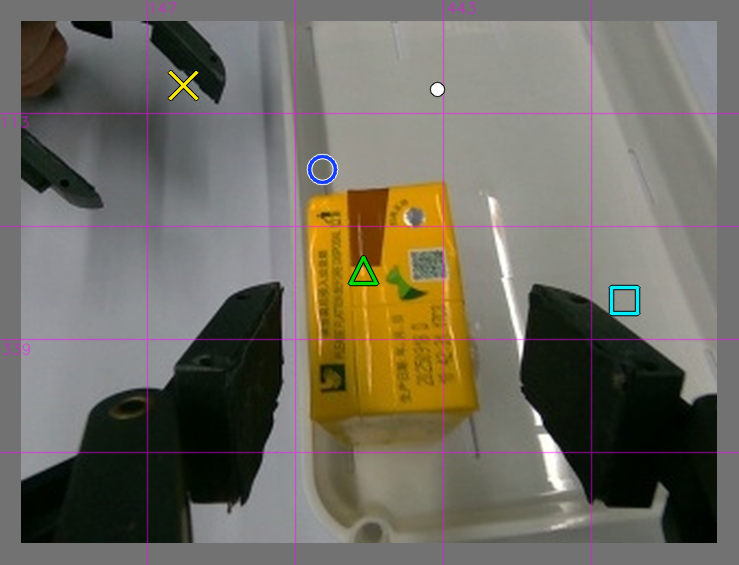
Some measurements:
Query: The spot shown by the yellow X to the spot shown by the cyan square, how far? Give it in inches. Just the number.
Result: 11.1
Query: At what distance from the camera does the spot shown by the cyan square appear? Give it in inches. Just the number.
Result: 9.2
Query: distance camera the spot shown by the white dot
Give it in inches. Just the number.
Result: 11.3
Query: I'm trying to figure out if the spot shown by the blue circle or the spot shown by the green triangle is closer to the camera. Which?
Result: spot shown by the green triangle
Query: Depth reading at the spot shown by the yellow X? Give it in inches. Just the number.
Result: 11.5
